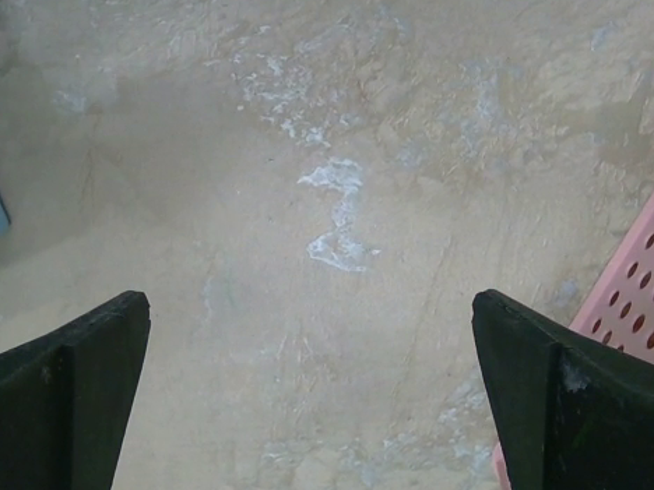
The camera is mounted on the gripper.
Looking at this photo, what's the depth of pixel (512, 268)? I need it in mm. A rough figure will do.
Answer: About 271 mm.
Check which of pixel (396, 11) and pixel (78, 457) is farther from the camera.
Answer: Pixel (396, 11).
Where along the depth axis is pixel (373, 233), counting from the camera? I need it in mm. A rough figure will do.
Answer: About 283 mm.
Looking at this photo, what's the depth of pixel (371, 38)? I need it in mm. A rough figure will do.
Answer: About 262 mm.
Report the depth value at pixel (438, 87). I need it in mm. A rough figure will do.
Answer: About 260 mm.
What's the camera depth reading for pixel (640, 127)? I need it in mm. A rough figure will do.
Answer: About 245 mm.
